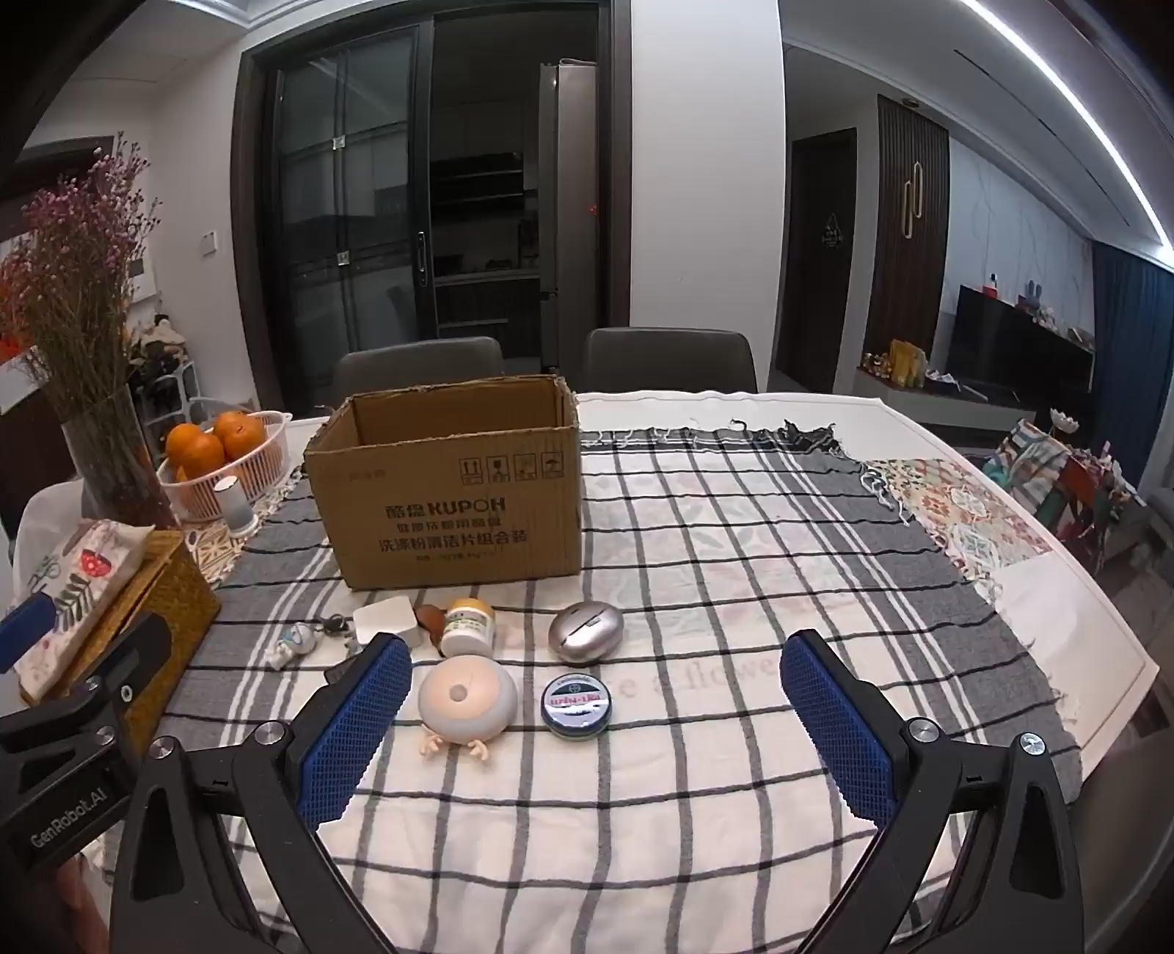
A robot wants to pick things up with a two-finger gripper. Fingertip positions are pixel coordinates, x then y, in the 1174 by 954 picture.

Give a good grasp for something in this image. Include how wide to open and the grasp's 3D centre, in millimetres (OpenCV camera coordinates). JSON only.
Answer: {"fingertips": [[415, 732], [530, 690]], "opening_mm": 90, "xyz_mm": [-85, 145, 286]}

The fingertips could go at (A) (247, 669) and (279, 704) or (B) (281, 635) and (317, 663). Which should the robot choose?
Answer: B

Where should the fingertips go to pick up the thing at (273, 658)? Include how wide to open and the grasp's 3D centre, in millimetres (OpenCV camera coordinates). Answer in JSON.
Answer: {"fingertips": [[263, 664], [327, 638]], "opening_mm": 69, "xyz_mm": [-261, 127, 316]}

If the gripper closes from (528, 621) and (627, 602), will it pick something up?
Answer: No

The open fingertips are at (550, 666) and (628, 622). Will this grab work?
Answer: Yes

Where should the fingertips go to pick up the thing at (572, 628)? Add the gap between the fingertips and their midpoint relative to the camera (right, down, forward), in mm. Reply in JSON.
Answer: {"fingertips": [[548, 662], [629, 624]], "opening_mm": 74, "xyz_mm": [-3, 108, 343]}

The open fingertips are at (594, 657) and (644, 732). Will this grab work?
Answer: No

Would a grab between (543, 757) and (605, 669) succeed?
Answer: Yes

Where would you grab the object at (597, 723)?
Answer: [[527, 713], [625, 707]]

